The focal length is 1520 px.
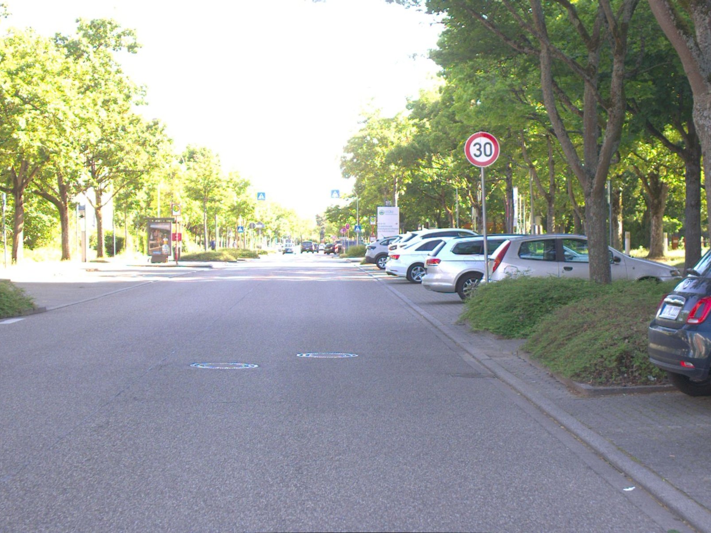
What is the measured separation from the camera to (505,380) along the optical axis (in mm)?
16618

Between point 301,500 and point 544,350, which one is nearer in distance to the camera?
point 301,500

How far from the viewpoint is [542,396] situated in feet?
47.5

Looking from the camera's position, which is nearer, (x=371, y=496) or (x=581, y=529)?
(x=581, y=529)

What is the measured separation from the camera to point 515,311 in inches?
876

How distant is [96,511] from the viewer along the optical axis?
330 inches

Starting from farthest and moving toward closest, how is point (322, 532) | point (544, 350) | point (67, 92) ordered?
point (67, 92) → point (544, 350) → point (322, 532)

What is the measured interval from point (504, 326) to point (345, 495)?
13319 millimetres

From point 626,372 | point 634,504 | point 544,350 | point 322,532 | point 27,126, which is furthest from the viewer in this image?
point 27,126

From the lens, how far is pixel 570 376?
15606 mm

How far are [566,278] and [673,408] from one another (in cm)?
1109

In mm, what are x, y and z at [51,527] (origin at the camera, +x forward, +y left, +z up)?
(7910, 1576, -1346)

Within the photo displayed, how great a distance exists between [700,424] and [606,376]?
2.60m

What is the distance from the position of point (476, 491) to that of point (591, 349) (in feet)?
20.8

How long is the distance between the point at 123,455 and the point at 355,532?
3.02 m

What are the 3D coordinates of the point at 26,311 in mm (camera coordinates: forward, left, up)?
(28713, 6192, -840)

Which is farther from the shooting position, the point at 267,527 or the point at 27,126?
the point at 27,126

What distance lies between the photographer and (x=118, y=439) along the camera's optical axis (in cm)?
1142

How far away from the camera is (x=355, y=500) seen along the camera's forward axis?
884 cm

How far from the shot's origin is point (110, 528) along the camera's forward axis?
7888mm

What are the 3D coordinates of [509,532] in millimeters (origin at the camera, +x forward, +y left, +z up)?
(7881, -800, -1369)

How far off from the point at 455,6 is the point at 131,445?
16.4 metres

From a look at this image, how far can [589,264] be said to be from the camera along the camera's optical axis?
2786cm
